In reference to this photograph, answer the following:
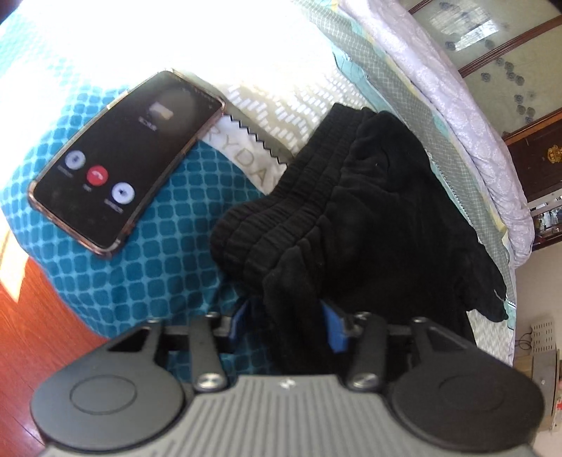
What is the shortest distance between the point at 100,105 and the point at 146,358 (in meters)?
0.190

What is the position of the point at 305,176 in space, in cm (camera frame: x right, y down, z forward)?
(1.4, -5.2, 20.5)

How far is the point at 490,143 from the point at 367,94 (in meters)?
0.835

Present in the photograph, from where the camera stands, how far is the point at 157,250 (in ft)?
0.470

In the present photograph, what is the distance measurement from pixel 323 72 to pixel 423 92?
0.680 metres

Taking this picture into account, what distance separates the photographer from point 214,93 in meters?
0.210

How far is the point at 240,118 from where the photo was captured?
0.218 m

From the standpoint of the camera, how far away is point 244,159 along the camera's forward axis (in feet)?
0.675

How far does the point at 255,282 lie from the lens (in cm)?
15.5

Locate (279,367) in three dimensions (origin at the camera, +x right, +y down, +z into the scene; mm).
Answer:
(-6, 83, 161)

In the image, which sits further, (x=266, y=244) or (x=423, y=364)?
(x=266, y=244)

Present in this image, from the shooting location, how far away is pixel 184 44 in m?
0.207

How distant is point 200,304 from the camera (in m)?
0.154

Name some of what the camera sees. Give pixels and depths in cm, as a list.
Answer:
- black pants (351, 197): 19.8 cm

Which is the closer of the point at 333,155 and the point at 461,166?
the point at 333,155

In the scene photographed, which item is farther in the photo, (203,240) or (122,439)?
(203,240)

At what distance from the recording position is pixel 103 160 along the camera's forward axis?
0.432 feet

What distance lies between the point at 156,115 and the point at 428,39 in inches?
55.35
